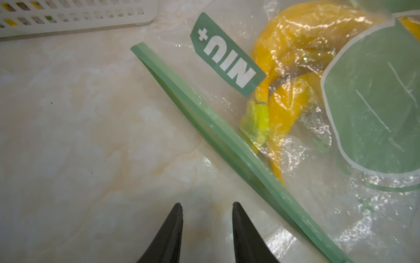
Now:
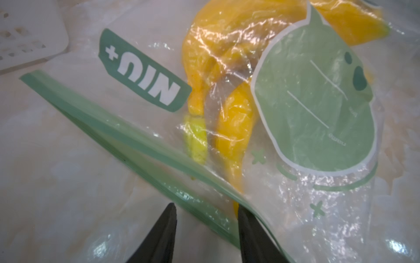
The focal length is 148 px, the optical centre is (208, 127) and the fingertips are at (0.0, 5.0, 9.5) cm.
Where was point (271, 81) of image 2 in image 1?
[342, 77]
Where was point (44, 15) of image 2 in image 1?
out of view
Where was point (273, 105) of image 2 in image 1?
[339, 101]
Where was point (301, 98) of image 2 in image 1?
[368, 99]
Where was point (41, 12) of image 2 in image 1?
out of view
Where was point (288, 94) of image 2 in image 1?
[356, 93]
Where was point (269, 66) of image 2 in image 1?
[344, 63]
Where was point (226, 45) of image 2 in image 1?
[306, 39]
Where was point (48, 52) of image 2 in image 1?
[141, 19]
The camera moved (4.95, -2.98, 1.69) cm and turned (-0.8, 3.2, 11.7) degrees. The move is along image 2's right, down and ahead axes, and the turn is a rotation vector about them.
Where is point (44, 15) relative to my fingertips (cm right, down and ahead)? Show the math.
In image 1: out of view, so can't triangulate
Depth by eye ≈ 12.7 cm
Right of the camera ≈ -14.1 cm
Down from the camera ≈ -9.1 cm
From the fingertips = (right, down, depth) - fingertips = (-14.1, -9.1, 12.7) - (0.0, 5.0, 9.5) = (-14.1, -14.1, 3.2) cm
Would the fingertips close on that exact spot? no
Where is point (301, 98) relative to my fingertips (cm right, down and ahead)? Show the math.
In image 1: (368, 99)
Lens distortion: small
Without the rotation = (368, 99) rotated by (0.8, -3.2, -11.7) degrees = (343, 69)
Disparity in x = 343 - 301 = 42 px
Pixels from centre = 343 - 208 = 135 px
Depth = (focal length · move right - pixels from centre · move ahead) / disparity = (148 · 4.95 - 135 · 1.69) / 42 = (732.6 - 228.15) / 42 = 504.45 / 42 = 12.0 cm
Right of the camera ≈ 7.6 cm
Down from the camera ≈ -2.2 cm
From the fingertips = (right, down, depth) - fingertips = (7.6, -2.2, 12.0) - (0.0, 5.0, 9.5) = (7.6, -7.2, 2.5) cm
Would the fingertips close on that exact spot? no
